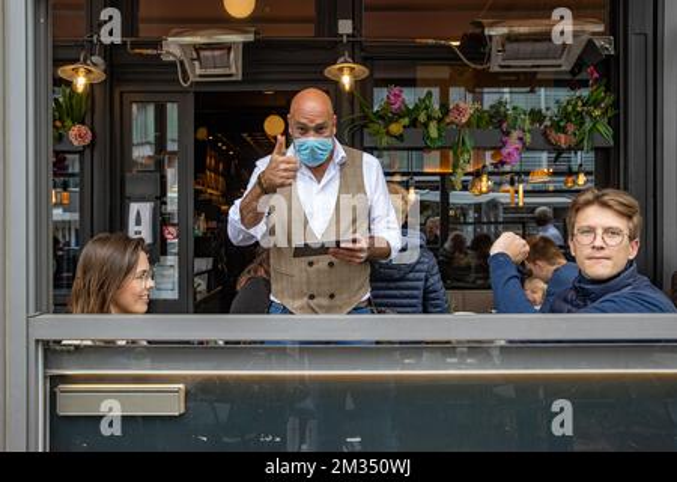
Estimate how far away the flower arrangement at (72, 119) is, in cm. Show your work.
Edge pixels: (68, 85), (74, 147)
Real size ≈ 34.0 cm
Size in pixels = √((74 − 68)² + (147 − 85)²) = 62 px
Focal length ≈ 760 px
Distance from the camera = focal length × real size / size in pixels = 760 × 34.0 / 62 = 416.8 cm
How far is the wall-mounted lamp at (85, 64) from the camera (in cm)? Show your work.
Edge pixels: (96, 35), (58, 77)
Real size ≈ 29.8 cm
Size in pixels = √((96 − 58)² + (77 − 35)²) = 57 px
Distance from the camera = focal length × real size / size in pixels = 760 × 29.8 / 57 = 397.3 cm
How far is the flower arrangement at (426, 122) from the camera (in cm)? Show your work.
Edge pixels: (428, 90), (428, 147)
Real size ≈ 32.1 cm
Size in pixels = 147 − 90 = 57 px
Distance from the camera = focal length × real size / size in pixels = 760 × 32.1 / 57 = 428.0 cm
